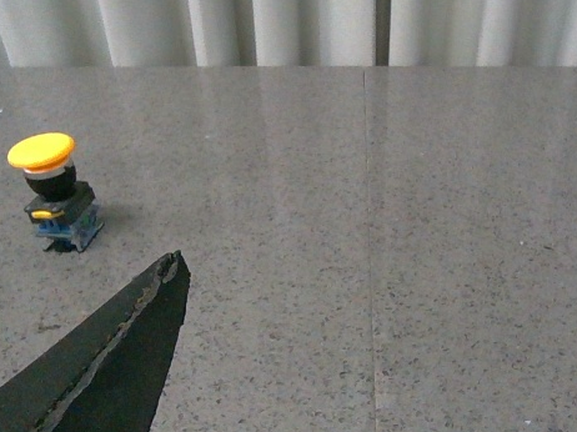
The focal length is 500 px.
Operator: Would you mind estimating how wide the yellow button at (x=41, y=152) is? Roughly is fine. Spell it out.
Robot: thirty-eight millimetres
Operator: Along the viewing direction, how far away is the yellow button at (x=41, y=152)? Roughly is fine. Spell it out.
Robot: three hundred eighteen millimetres
